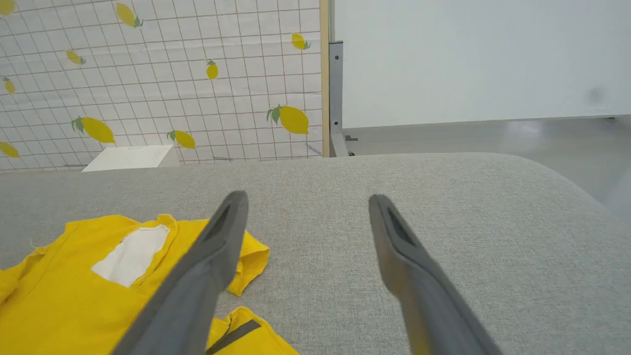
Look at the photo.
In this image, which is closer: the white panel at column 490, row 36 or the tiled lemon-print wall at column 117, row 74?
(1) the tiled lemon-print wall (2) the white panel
1
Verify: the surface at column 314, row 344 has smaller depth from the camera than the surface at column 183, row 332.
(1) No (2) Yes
1
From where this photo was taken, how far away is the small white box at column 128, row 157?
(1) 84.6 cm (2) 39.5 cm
1
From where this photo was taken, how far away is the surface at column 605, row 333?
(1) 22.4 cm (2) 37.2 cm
1
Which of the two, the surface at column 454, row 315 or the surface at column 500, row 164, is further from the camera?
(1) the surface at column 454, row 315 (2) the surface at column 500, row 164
2
